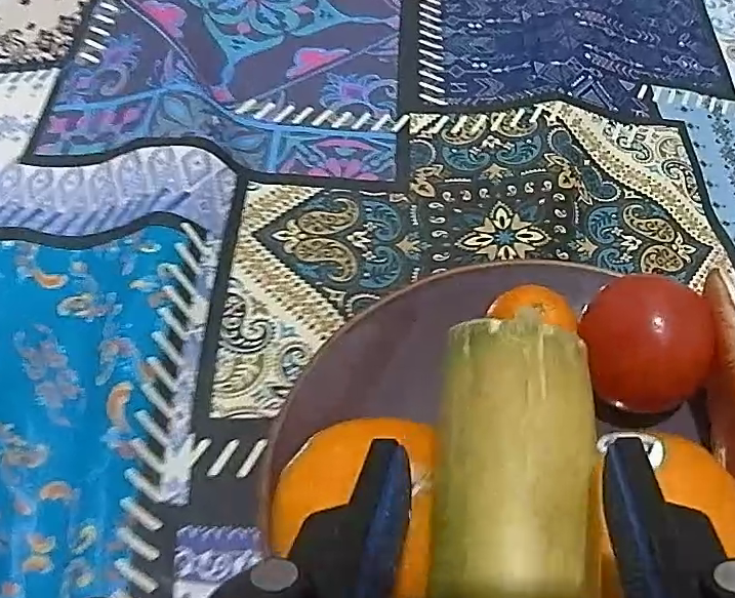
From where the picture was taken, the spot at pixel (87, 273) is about 0.25 metres away.
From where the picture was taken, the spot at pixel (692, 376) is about 0.19 metres away.
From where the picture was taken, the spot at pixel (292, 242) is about 0.27 metres away.
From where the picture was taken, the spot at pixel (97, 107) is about 0.29 metres away.
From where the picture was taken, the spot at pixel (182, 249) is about 0.24 metres away.
